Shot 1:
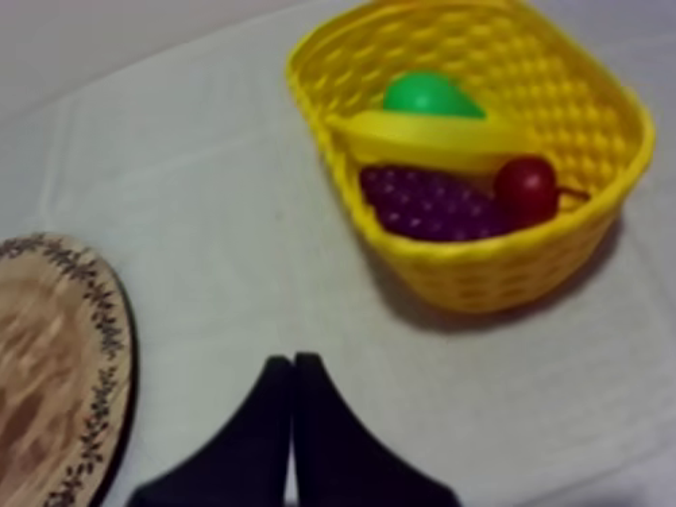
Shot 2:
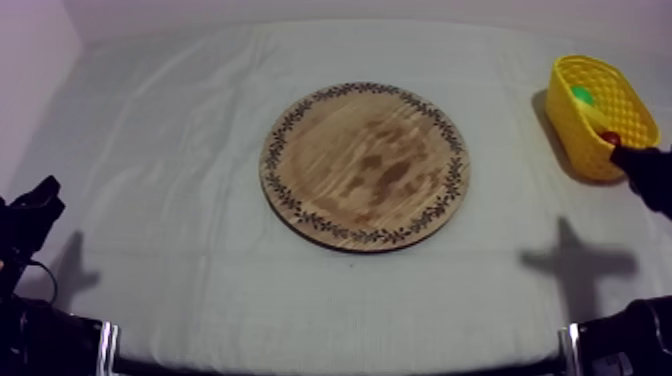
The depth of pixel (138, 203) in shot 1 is 42 centimeters.
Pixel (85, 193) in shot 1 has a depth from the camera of 45 centimeters.
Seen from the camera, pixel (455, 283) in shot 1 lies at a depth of 25 centimeters.
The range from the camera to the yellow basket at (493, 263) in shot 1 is 23 centimeters.
